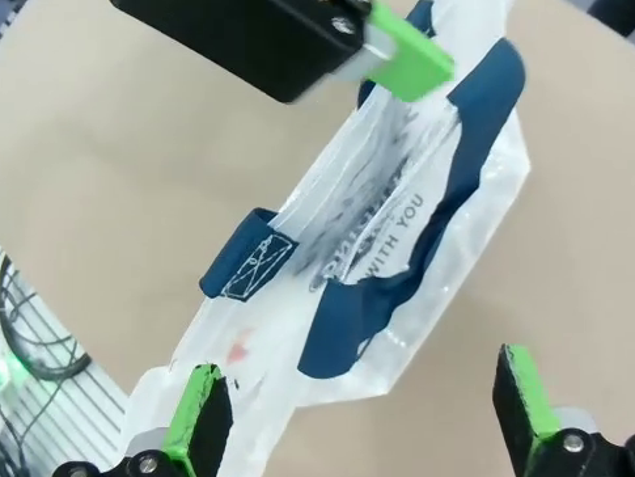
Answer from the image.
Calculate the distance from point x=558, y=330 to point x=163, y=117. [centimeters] Approximately 44.5cm.
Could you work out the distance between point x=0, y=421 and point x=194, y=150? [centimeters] Approximately 46.6cm.
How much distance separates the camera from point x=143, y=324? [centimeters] Approximately 43.4cm.
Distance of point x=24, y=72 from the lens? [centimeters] Approximately 49.7cm.
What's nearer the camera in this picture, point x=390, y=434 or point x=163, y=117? Point x=390, y=434.
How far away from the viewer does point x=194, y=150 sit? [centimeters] Approximately 45.6cm.
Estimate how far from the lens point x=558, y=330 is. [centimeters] Approximately 39.2cm.
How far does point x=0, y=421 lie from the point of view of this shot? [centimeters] Approximately 51.2cm.
